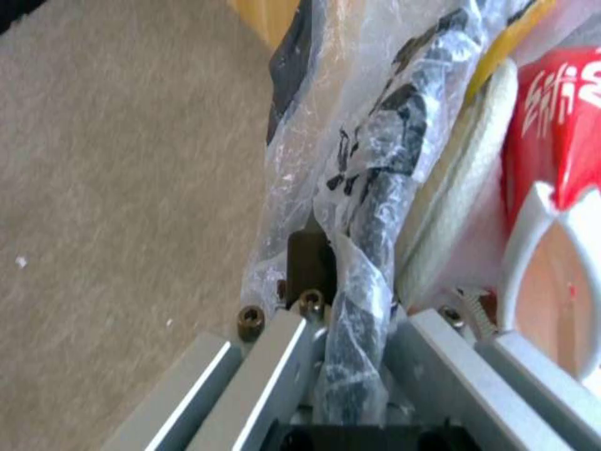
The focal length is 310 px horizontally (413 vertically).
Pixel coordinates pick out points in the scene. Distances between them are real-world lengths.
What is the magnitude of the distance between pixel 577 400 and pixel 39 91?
66.3 centimetres

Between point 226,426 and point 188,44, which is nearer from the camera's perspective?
point 226,426

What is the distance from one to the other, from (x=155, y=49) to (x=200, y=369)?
55.5 cm

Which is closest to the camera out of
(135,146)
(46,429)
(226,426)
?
(226,426)

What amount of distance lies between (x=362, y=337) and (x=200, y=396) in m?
0.045

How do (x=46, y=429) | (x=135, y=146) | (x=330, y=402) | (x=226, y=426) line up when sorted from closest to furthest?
(x=226, y=426), (x=330, y=402), (x=46, y=429), (x=135, y=146)

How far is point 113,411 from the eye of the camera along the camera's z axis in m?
0.350

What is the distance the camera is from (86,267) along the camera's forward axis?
40.0cm

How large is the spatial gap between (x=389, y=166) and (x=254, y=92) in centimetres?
44.8

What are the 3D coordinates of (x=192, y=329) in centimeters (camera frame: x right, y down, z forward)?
(-13.3, 9.5, 38.3)

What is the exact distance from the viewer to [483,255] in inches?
4.58

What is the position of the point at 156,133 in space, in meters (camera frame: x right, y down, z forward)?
(-0.218, -0.110, 0.469)

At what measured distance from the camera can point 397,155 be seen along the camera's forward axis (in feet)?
0.298

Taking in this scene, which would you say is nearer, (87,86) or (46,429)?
(46,429)

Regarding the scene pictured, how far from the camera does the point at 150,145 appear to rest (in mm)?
462

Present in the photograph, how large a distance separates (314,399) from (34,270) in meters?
0.464

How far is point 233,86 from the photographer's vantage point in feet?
1.648

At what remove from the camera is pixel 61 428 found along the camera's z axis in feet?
1.127

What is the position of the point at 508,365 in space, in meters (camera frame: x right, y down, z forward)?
(0.054, 0.026, 0.077)

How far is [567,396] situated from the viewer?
6.7 cm

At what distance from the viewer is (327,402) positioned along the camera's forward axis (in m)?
0.089

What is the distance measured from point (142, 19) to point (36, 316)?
396mm

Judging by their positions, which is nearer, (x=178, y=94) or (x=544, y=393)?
(x=544, y=393)
